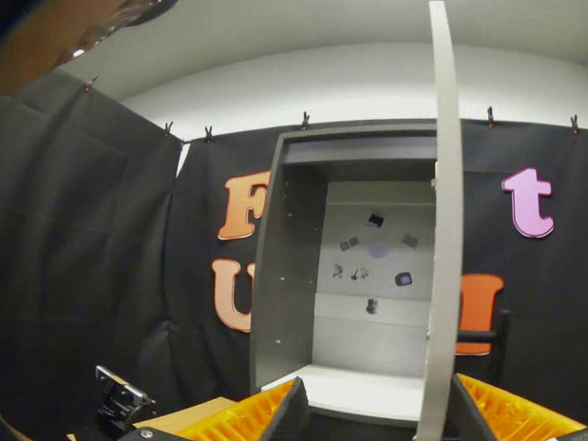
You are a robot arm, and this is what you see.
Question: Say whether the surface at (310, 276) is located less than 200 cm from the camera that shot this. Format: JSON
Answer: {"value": true}

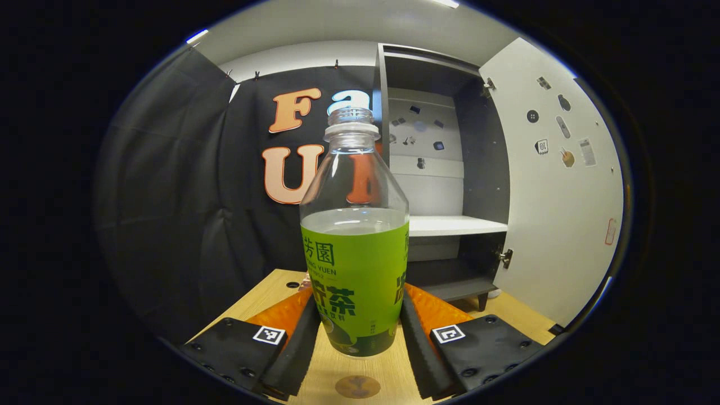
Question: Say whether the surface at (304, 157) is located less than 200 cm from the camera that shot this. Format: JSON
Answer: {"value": true}

